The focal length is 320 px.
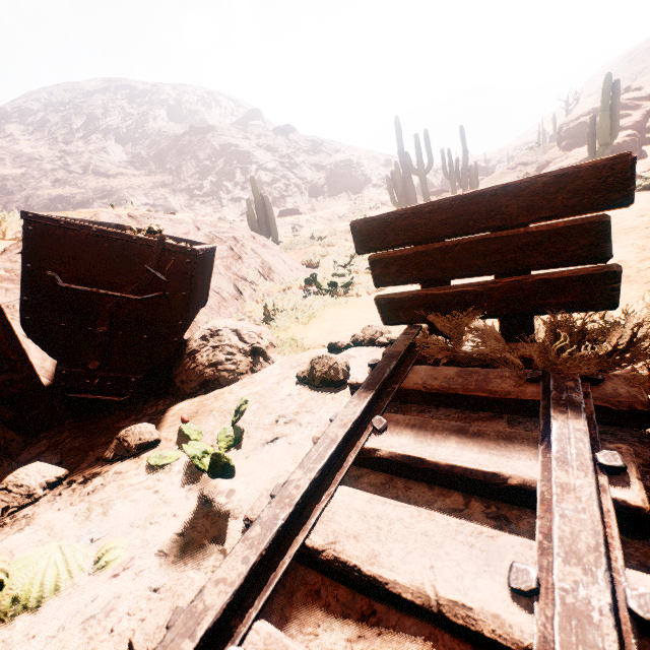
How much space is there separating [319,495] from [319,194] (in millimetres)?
50314

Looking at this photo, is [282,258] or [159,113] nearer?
[282,258]

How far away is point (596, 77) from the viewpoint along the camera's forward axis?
72.4 metres

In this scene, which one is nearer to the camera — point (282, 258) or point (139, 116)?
point (282, 258)

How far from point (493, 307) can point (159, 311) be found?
83.3 inches

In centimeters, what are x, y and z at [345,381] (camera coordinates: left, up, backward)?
(-13, -36, -206)

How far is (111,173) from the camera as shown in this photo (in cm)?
5472

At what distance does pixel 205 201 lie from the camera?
47.0 metres

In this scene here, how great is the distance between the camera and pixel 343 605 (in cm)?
85

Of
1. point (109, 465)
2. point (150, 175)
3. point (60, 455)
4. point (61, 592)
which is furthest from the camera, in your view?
point (150, 175)

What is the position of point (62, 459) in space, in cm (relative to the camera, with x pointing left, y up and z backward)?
(146, -75, -181)

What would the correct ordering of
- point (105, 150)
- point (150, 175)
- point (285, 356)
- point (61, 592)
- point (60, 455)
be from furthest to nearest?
point (105, 150)
point (150, 175)
point (285, 356)
point (60, 455)
point (61, 592)

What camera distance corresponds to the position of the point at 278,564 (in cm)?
89

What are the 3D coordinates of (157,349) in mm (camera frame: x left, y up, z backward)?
(1212, -180, -2357)

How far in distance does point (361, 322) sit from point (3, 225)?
4305 millimetres

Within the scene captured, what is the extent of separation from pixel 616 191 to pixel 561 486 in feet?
3.67

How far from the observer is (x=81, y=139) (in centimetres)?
6150

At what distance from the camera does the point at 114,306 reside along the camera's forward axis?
217cm

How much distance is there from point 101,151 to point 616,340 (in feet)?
258

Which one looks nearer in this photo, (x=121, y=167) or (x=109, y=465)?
(x=109, y=465)

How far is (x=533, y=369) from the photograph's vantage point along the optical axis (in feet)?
4.89

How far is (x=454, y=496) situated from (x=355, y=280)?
5.60m

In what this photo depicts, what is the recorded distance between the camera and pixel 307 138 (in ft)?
192
